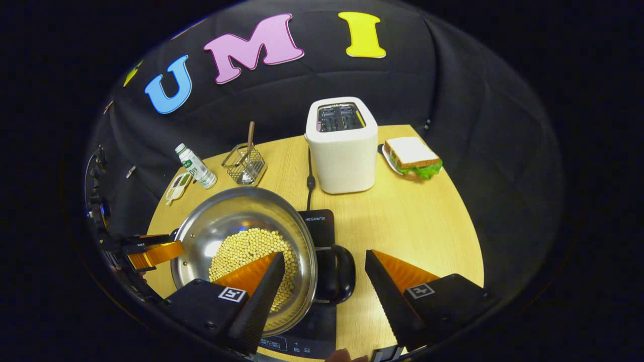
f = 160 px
Prompt: Does the white toaster have a width smaller than 70 mm?
Response: no

Prompt: where is the sandwich seen at (413, 159) relative to the white toaster seen at (342, 146) in camera left/right, up/down, forward/back terms? Give it in mm.
Response: 163 right, 5 down and 65 forward

